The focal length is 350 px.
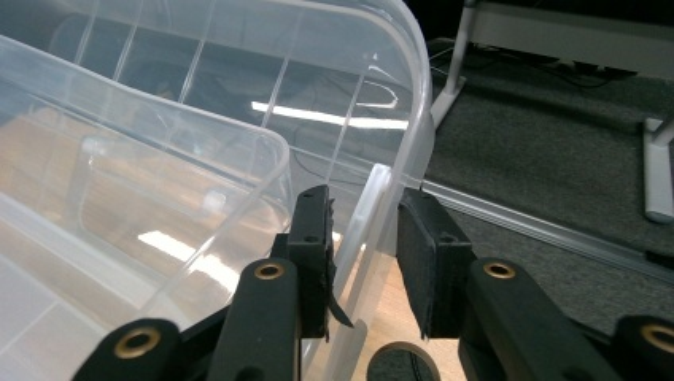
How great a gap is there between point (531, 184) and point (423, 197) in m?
1.220

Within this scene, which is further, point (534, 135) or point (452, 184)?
point (534, 135)

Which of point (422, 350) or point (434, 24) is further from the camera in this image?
point (434, 24)

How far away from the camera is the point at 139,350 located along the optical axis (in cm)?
5.5

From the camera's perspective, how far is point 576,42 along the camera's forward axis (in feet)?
3.740

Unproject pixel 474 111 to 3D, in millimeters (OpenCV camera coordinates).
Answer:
(562, -320, 1403)

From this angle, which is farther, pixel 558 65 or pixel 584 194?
pixel 558 65

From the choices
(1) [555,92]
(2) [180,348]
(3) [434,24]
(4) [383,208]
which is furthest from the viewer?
(3) [434,24]

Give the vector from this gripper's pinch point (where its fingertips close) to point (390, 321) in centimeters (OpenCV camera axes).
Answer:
(3.2, 9.2, 14.7)

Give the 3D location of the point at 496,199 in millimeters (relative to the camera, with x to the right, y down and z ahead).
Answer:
(522, 29, 1121)

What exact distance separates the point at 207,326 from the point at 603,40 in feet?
4.752

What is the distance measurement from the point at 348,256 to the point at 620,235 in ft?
4.080

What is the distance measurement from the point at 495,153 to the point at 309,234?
1.312 metres

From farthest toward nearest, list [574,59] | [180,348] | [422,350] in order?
[574,59] > [422,350] > [180,348]

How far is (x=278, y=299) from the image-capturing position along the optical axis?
0.209ft

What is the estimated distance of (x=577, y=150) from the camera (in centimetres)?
123.6

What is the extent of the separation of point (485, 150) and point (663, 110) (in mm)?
753

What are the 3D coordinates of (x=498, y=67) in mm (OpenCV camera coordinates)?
(750, -570, 1593)

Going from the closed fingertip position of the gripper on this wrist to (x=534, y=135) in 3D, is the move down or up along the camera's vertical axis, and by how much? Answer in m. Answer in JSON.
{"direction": "up", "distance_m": 0.213}

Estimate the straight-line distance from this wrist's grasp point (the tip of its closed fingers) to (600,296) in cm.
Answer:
109.0

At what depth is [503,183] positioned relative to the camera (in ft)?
3.804

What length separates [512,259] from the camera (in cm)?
98.7

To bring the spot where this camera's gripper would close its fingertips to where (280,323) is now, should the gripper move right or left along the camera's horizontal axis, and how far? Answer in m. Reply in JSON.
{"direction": "left", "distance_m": 0.018}

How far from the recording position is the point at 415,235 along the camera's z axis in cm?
8.8

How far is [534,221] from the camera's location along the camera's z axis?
1061mm

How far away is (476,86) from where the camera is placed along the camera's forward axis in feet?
4.955

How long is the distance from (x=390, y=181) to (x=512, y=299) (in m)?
0.064
